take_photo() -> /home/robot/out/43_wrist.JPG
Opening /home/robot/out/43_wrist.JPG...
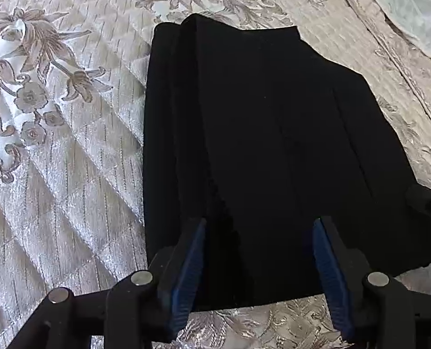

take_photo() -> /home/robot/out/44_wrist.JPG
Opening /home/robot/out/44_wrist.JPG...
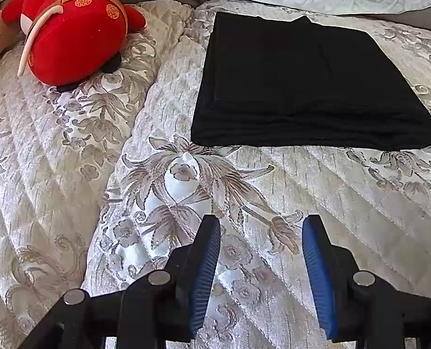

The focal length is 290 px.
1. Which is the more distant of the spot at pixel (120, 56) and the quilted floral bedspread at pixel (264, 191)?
The spot at pixel (120, 56)
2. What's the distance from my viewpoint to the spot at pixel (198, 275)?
0.087 metres
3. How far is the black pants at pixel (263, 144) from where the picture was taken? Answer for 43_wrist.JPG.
0.164 metres
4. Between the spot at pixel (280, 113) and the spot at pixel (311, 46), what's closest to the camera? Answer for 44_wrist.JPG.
The spot at pixel (280, 113)
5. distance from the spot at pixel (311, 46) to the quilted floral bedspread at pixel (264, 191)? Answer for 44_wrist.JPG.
0.178 metres
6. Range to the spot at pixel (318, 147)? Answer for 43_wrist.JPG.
0.189 metres
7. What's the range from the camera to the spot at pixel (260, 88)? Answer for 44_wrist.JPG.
0.227 metres
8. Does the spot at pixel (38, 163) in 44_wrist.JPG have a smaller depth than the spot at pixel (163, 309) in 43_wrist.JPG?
No
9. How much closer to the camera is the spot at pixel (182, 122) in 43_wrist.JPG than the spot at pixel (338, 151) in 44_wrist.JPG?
0.066 metres
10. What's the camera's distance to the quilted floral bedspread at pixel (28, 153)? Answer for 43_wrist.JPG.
0.135 metres
